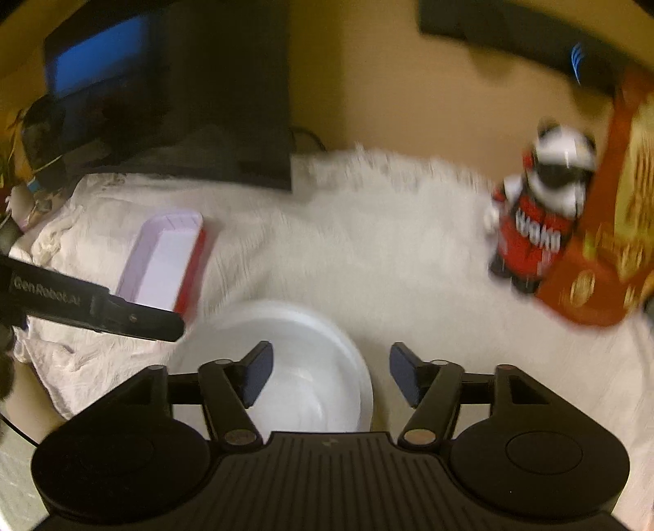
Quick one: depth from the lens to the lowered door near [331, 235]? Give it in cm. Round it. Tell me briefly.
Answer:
No lowered door in view, so I can't say.
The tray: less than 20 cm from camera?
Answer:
no
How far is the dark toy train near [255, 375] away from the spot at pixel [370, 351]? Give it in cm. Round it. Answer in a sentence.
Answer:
I don't see any dark toy train in this image.
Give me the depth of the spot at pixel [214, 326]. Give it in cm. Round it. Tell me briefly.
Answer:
19 cm from the camera.
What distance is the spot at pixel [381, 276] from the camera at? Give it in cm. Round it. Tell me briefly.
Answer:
41 cm from the camera.
